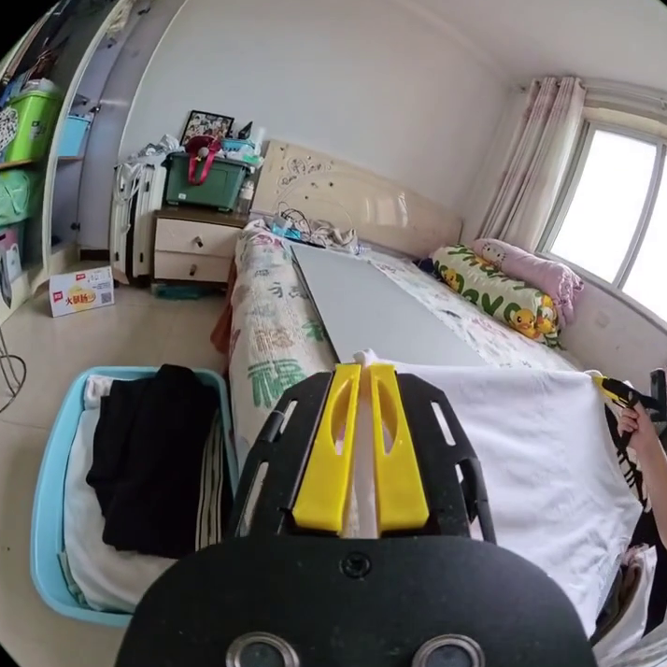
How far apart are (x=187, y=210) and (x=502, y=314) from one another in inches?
122.94

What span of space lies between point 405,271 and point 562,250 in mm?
2126

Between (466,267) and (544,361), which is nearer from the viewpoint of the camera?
(544,361)

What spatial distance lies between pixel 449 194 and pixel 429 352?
3.498 metres

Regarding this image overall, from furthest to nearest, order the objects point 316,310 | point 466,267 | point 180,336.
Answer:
point 466,267
point 180,336
point 316,310

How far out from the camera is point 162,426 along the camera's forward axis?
2.161 feet

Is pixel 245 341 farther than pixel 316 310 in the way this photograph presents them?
No

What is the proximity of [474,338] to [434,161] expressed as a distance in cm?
306.5

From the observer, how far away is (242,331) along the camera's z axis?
84.6 centimetres

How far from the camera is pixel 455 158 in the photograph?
10.046ft

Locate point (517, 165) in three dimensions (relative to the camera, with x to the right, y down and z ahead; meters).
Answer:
(2.340, -2.313, 2.533)

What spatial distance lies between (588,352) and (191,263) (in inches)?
161.68

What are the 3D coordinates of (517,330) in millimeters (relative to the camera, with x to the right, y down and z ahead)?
(1655, -63, 2010)

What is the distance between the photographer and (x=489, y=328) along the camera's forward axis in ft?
5.455

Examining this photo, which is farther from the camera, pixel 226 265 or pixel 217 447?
pixel 226 265

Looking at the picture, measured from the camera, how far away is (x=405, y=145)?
2.880 m

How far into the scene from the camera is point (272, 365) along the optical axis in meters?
0.664

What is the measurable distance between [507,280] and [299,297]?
2167mm

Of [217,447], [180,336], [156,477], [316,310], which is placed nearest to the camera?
[156,477]

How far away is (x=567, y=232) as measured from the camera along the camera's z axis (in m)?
2.298

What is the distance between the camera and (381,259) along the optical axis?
2.734 m

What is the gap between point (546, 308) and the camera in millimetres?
1925

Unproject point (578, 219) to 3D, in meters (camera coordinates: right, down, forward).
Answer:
(2.914, -1.512, 2.138)
